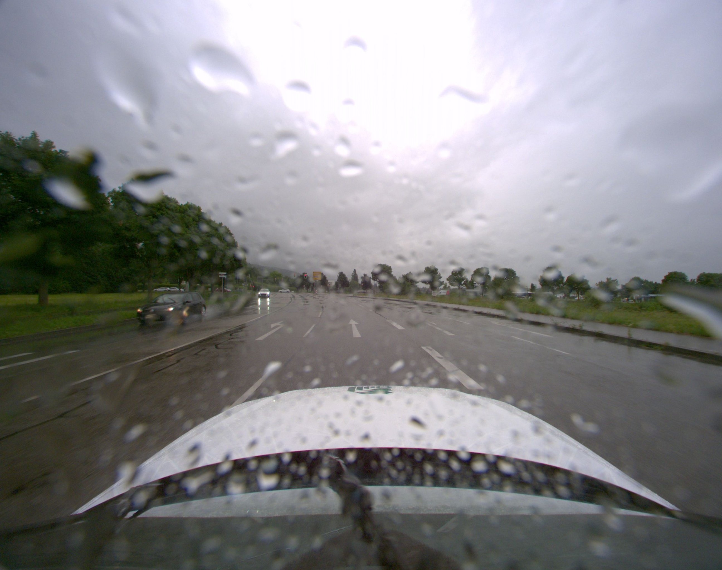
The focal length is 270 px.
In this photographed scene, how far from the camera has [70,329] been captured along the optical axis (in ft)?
35.7

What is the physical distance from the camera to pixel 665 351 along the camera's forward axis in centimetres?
730

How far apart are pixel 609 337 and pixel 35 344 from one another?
19717mm

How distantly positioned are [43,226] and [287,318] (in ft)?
50.4

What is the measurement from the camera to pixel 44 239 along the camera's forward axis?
16.1 m

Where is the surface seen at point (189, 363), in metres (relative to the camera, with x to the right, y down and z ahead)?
(-4.03, 1.79, 6.17)

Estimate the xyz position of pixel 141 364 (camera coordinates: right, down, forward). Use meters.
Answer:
(-5.06, 1.81, 6.10)

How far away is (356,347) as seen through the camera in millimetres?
7259

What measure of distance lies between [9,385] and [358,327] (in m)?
8.60

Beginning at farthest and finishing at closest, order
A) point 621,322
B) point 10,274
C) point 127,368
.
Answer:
point 10,274 → point 621,322 → point 127,368

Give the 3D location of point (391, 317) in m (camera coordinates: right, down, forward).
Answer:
(1.42, 1.86, 14.81)

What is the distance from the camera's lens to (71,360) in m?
6.42

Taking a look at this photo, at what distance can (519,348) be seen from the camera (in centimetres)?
729

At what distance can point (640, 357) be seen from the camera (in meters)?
6.43

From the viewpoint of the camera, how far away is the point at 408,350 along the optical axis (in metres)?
6.86

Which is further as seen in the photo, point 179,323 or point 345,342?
point 179,323

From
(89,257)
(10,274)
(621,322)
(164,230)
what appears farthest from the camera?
(89,257)

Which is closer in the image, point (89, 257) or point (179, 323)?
point (179, 323)

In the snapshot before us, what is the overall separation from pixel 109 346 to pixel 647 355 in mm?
14484

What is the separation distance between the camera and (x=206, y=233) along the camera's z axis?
33.8m

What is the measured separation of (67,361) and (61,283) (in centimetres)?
6028

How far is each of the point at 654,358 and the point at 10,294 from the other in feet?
221
